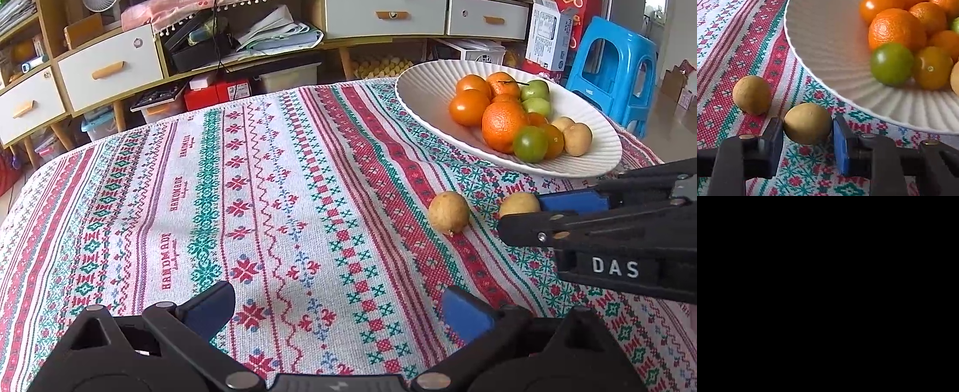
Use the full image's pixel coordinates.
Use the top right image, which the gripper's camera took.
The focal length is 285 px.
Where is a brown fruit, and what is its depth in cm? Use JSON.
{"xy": [808, 123], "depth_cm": 13.6}
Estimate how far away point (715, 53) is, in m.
0.223
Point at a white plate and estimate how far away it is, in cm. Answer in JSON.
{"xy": [828, 43], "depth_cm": 20.1}
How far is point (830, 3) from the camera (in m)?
0.235
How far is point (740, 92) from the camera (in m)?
0.175
